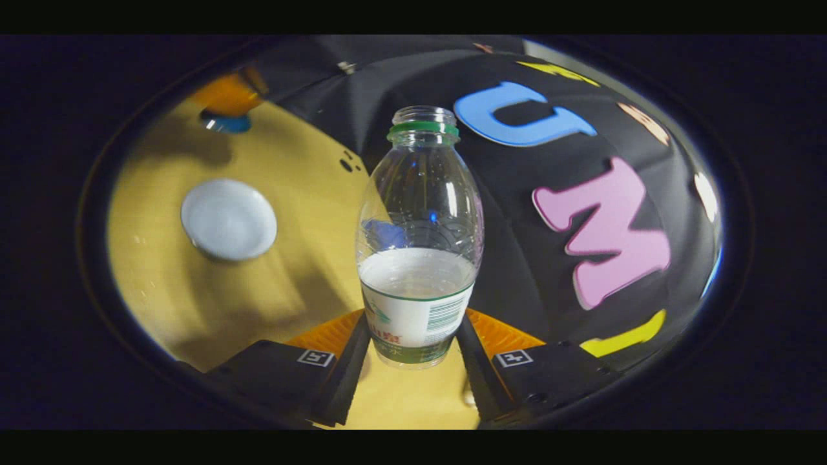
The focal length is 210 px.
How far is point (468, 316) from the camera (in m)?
0.13
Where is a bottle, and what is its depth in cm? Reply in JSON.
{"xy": [420, 237], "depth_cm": 8.7}
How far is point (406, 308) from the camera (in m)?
0.10
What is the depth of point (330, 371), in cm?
6.8
